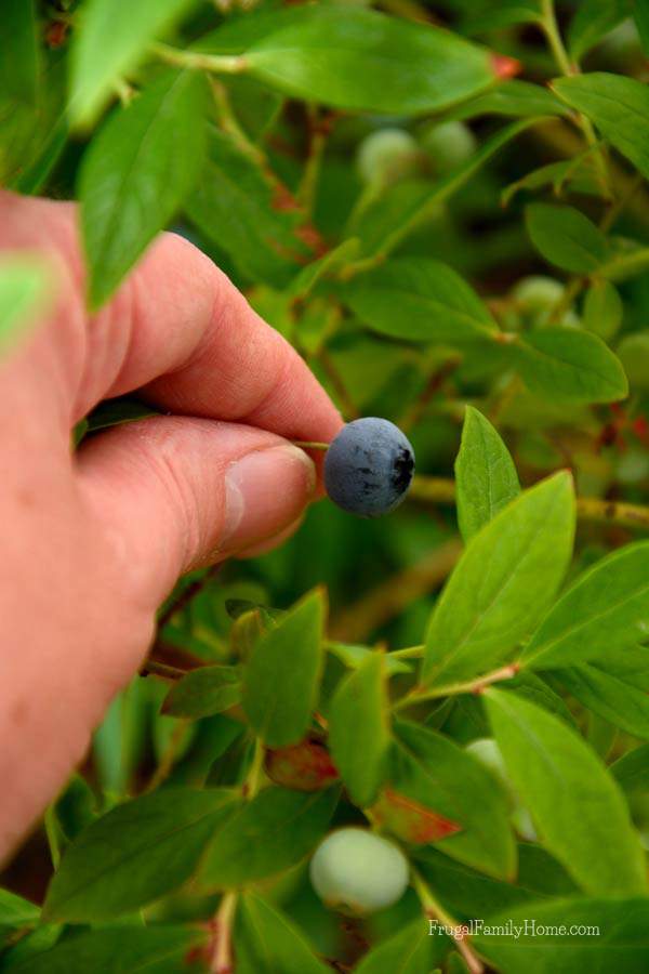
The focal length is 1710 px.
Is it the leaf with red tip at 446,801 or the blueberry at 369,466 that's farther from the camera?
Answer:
the blueberry
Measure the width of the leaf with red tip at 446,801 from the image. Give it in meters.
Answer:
0.014 meters
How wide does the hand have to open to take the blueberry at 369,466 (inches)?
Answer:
0.5 inches
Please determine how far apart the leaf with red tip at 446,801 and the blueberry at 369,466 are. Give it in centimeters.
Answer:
5.8 centimeters
